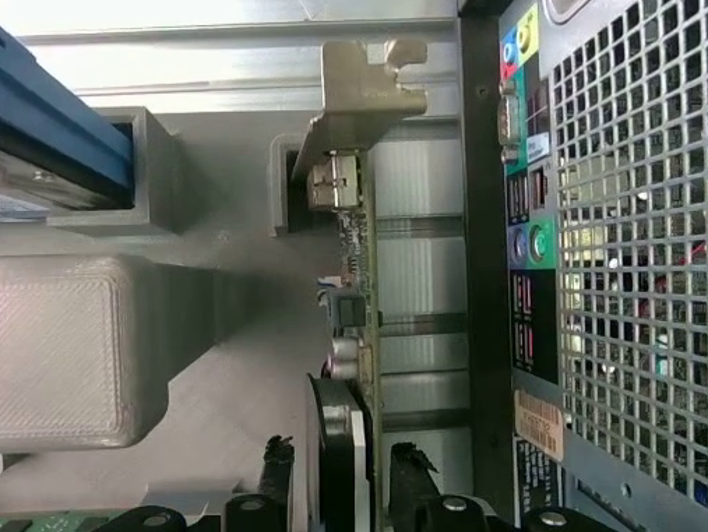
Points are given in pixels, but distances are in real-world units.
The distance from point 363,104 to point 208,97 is 141 millimetres.
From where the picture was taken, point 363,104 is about 99 millimetres away.
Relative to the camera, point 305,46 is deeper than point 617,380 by 79 millimetres.
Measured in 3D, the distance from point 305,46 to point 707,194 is 161 millimetres.
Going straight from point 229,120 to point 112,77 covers 51 millimetres.
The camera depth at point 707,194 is 111 millimetres.
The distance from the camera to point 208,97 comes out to 221 millimetres.
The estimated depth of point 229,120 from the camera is 217 millimetres.
